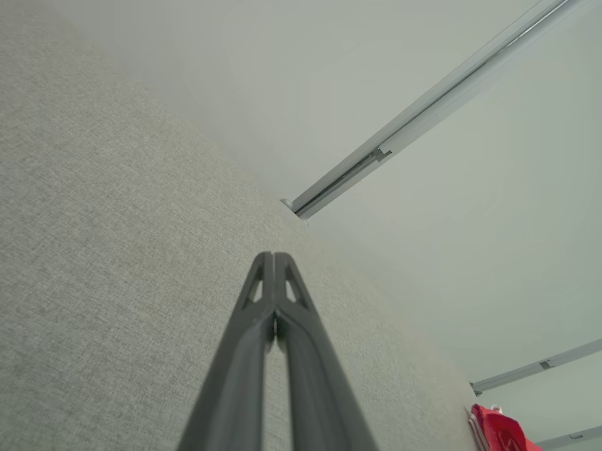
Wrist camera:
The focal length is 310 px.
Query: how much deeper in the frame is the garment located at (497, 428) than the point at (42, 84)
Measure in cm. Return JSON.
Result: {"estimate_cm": 23.7}
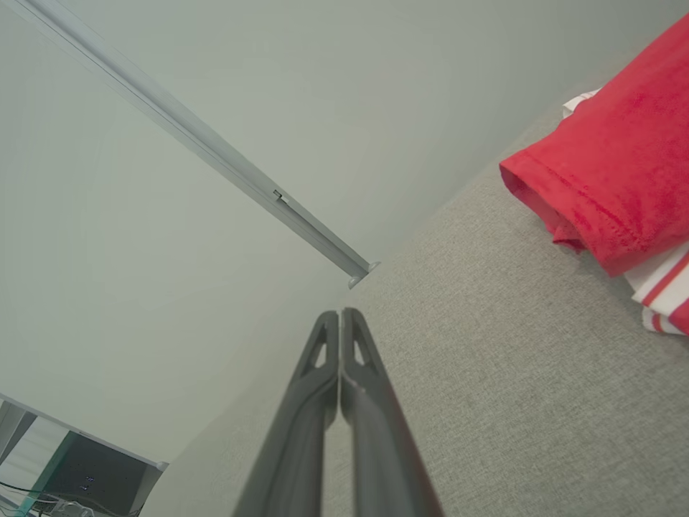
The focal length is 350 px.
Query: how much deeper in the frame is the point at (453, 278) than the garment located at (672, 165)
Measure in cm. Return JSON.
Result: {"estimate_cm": 15.6}
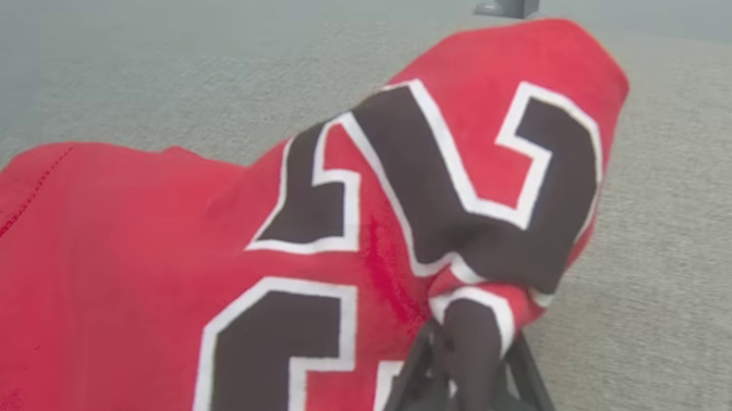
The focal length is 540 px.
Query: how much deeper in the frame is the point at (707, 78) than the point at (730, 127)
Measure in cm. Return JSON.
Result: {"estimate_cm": 4.2}
